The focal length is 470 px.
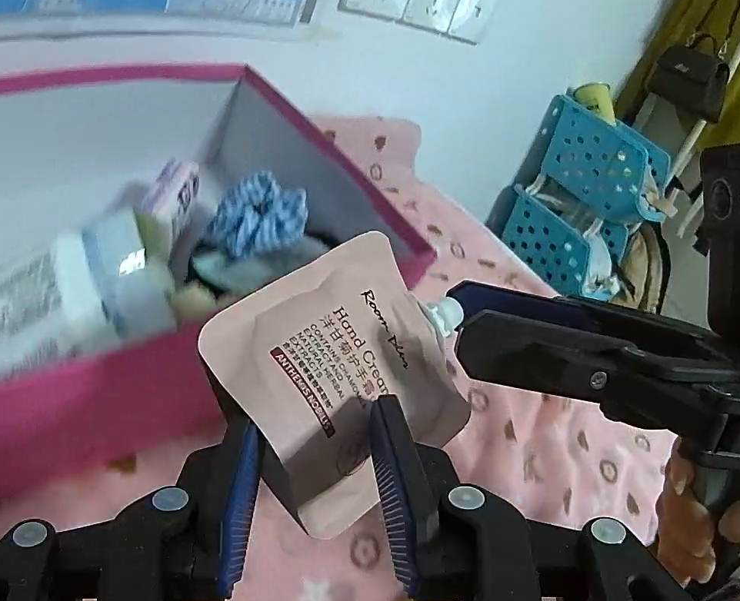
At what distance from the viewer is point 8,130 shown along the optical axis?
25.0 centimetres

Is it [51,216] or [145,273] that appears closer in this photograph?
[145,273]

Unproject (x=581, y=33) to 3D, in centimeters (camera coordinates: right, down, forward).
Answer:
(40.4, -48.1, 70.9)

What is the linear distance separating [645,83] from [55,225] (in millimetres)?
1291

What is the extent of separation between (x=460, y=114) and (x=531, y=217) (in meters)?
0.348

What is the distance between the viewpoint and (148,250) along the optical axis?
0.777 feet

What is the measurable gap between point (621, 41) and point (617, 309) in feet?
3.235

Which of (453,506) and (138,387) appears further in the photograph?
(138,387)

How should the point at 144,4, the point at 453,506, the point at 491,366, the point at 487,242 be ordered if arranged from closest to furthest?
the point at 453,506 → the point at 491,366 → the point at 144,4 → the point at 487,242

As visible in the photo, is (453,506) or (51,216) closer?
(453,506)

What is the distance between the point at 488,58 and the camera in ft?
1.988

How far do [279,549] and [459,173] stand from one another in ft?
2.297

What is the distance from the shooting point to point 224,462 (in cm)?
9.0

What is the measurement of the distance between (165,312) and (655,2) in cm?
121.5

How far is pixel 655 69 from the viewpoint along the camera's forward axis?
93.6cm

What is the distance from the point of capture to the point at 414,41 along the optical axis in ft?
1.635

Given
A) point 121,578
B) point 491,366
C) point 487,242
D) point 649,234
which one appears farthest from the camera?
point 649,234

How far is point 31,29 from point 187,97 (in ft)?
0.475

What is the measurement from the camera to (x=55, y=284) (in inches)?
7.08

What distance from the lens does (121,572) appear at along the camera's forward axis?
0.056 metres

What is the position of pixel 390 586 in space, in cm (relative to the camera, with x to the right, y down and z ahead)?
(1.5, 15.7, 22.7)

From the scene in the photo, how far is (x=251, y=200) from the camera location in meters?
0.311

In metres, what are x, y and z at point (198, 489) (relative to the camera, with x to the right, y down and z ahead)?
(-0.032, 0.037, 0.082)
